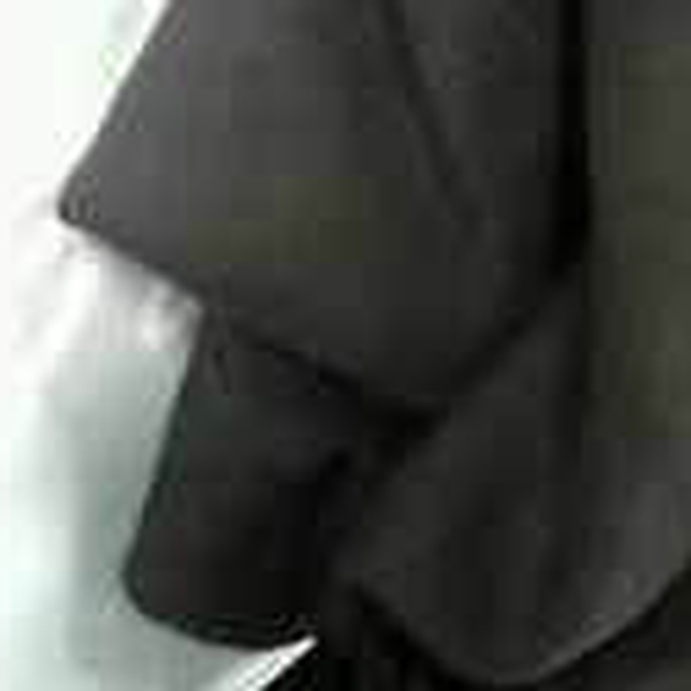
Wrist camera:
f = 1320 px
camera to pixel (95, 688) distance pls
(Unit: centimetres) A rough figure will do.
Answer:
Around 14 centimetres
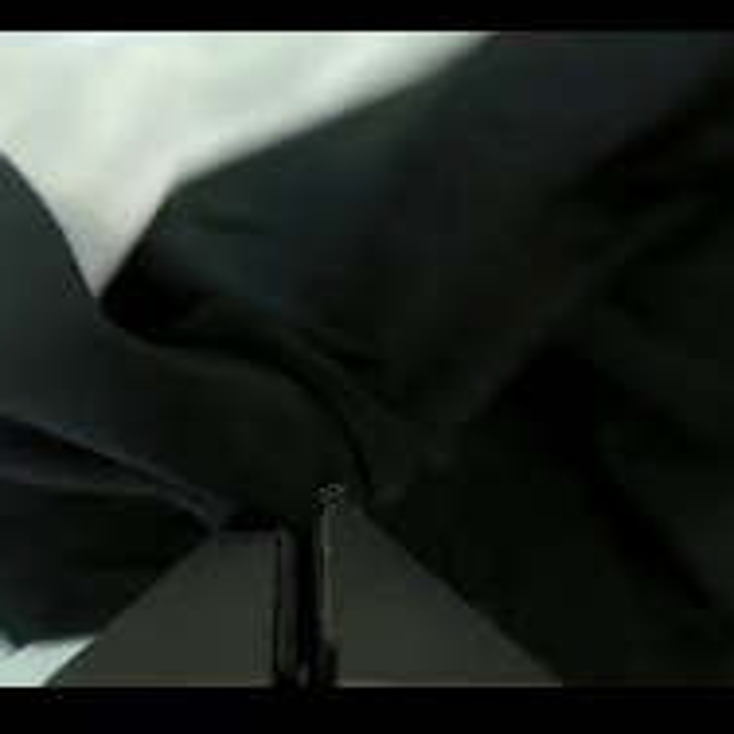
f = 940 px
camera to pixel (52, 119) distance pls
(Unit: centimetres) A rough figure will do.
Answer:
Around 32 centimetres
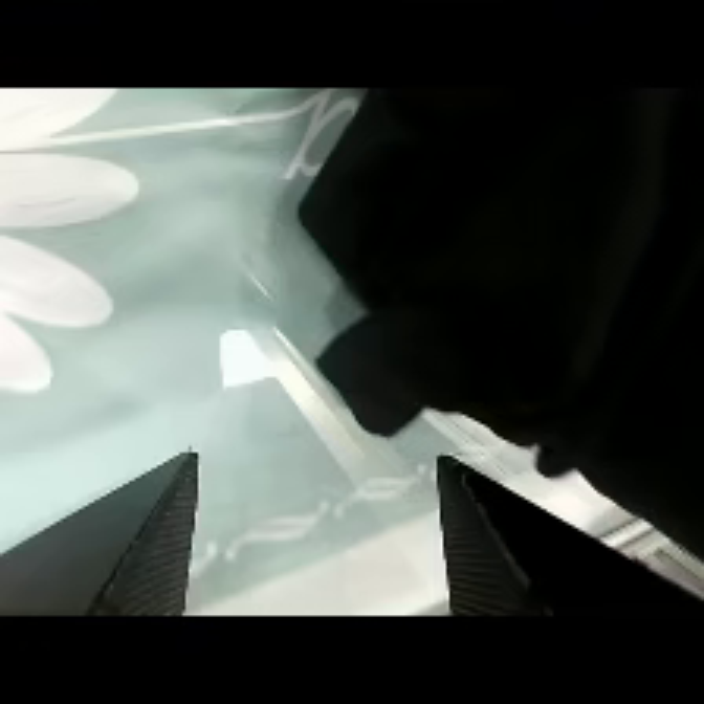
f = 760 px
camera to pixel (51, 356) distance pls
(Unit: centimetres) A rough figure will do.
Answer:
Around 15 centimetres
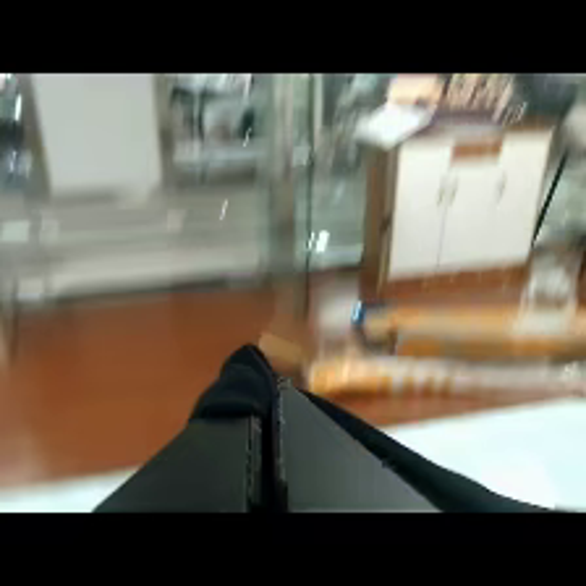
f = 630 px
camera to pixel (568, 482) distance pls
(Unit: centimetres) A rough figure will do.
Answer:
Around 102 centimetres
